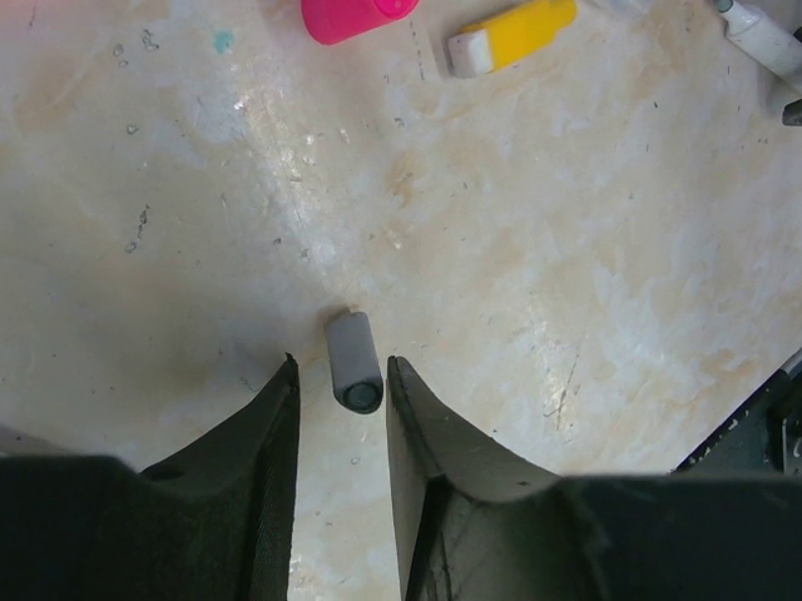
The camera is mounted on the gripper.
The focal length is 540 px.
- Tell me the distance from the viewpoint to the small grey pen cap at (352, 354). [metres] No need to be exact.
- 0.14 metres
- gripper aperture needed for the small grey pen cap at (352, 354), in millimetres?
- 13 millimetres
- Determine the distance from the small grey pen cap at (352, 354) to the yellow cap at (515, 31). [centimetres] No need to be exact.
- 10 centimetres
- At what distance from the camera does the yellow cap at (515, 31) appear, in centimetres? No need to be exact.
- 15 centimetres
